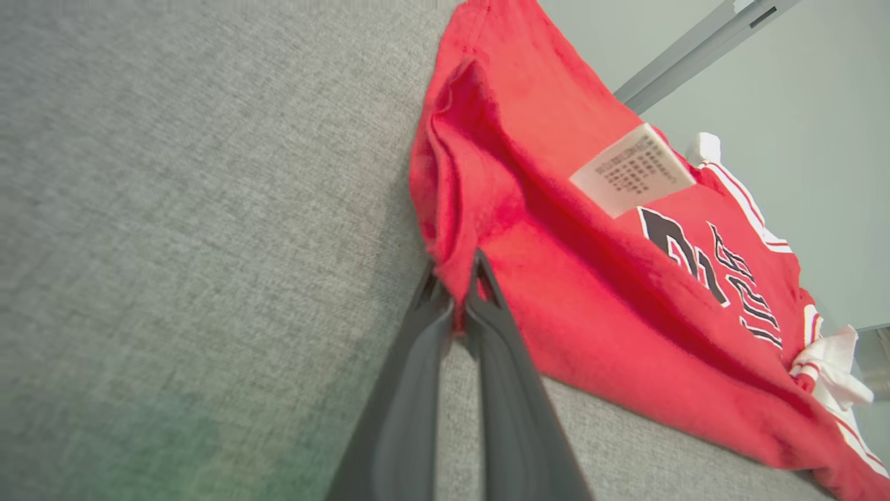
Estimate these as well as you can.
Prompt: For moving the red garment seen at x=631, y=335 to the label seen at x=635, y=172, state the direction in the image: up or down.
Response: Up

Prompt: Give the horizontal direction the red garment seen at x=631, y=335 has to move in to be centred in the image.
Response: Left

Prompt: Does the label seen at x=635, y=172 have a width below 14mm? Reply YES or NO.
Response: NO

Prompt: Is it left or right that the label seen at x=635, y=172 needs to move in order to be horizontally centred in the image?
Response: Left

